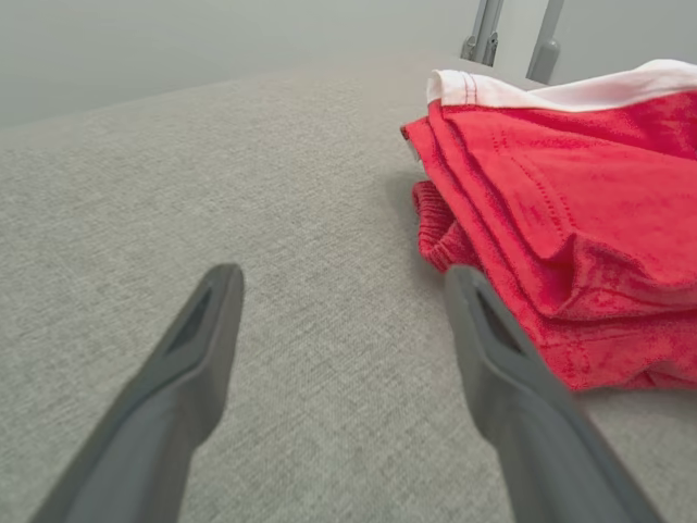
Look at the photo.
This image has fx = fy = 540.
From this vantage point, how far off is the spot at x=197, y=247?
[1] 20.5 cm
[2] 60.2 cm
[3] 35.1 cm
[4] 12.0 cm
[1] 20.5 cm
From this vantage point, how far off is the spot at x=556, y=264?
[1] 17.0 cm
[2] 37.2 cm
[1] 17.0 cm
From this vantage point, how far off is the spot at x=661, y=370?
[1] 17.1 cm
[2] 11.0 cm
[1] 17.1 cm
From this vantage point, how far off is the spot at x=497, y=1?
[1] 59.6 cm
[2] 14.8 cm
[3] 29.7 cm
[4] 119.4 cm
[4] 119.4 cm
